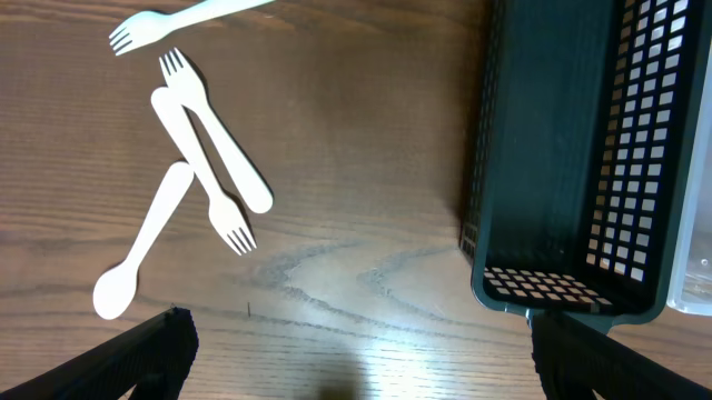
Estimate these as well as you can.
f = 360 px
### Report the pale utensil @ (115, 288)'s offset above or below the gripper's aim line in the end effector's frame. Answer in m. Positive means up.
-0.142

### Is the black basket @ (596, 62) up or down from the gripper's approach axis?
up

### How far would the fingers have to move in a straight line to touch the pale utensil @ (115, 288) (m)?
0.320

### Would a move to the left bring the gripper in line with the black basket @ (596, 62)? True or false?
False.

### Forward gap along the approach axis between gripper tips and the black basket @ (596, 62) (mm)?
257

